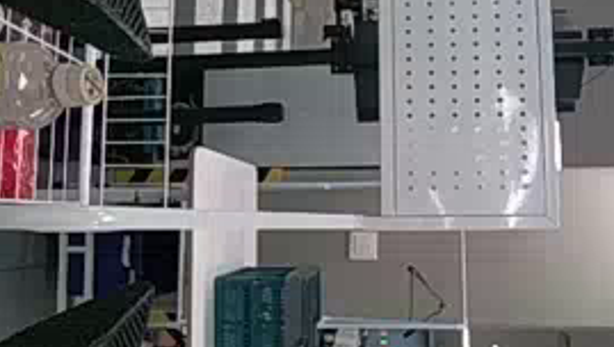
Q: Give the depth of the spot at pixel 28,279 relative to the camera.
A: Depth: 1.710 meters.
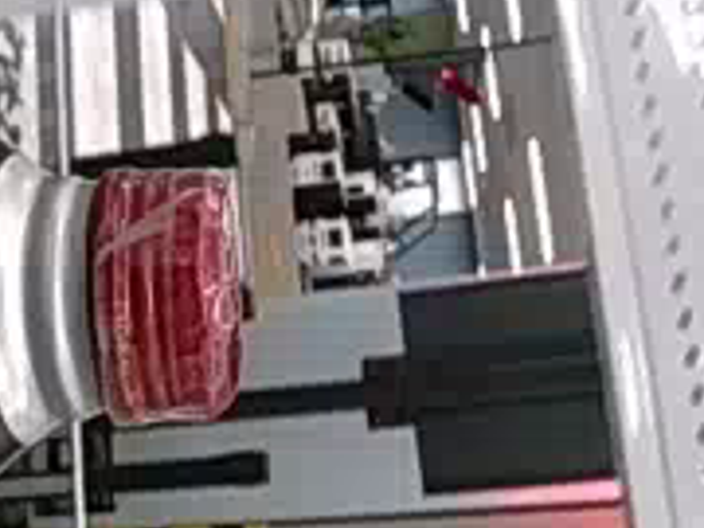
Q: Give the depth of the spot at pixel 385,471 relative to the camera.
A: Depth: 2.054 meters.
